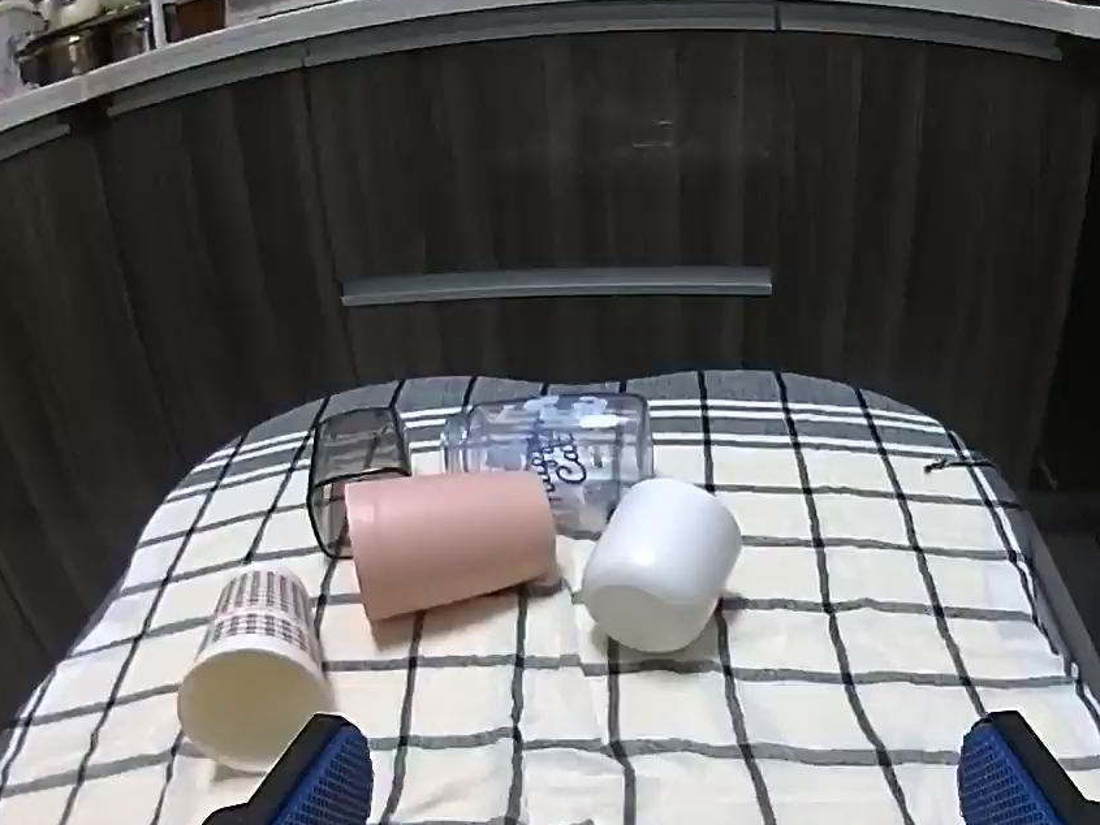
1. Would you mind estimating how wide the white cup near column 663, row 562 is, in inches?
2.4 inches or so.
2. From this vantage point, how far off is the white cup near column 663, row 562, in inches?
It's roughly 14.3 inches from the lens.
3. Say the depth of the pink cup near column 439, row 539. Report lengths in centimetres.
Estimated at 38.8 centimetres.
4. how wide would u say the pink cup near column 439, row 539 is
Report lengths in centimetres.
I'd say 6.5 centimetres.
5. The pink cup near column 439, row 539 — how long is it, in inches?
My estimate is 4.0 inches.
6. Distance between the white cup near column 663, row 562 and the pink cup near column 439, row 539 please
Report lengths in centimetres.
Looks like 11.4 centimetres.
